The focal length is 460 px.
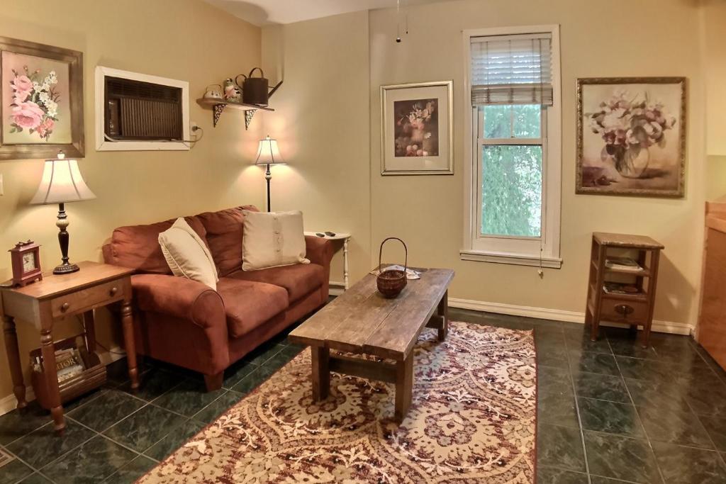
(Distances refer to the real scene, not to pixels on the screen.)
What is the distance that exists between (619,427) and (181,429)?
86.2 inches

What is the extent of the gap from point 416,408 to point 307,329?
2.44ft

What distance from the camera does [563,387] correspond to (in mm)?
2697

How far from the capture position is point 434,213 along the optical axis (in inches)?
159

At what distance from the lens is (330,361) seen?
2514 millimetres

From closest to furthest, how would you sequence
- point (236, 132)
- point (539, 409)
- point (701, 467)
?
point (701, 467) < point (539, 409) < point (236, 132)

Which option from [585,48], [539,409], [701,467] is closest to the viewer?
[701,467]

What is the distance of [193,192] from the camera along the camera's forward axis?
368 cm

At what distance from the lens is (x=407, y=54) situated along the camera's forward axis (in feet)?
12.9

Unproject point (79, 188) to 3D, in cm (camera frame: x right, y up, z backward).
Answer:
(-158, 30, -256)

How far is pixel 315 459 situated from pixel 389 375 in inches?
21.8

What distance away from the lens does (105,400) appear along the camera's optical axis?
102 inches

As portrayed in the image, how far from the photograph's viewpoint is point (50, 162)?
2.47 meters

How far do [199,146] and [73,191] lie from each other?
1.33 m

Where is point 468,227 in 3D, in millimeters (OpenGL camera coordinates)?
(904, 128, -3941)

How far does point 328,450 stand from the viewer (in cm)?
212

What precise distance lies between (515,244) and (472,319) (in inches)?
28.8

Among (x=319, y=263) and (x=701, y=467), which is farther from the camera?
(x=319, y=263)

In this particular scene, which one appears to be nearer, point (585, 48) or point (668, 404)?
point (668, 404)

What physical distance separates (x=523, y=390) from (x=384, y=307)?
0.94 m

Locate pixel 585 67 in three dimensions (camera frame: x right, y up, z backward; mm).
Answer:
(1677, 1311, -3453)

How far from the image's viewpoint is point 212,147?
3852mm

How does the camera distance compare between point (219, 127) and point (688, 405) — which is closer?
point (688, 405)
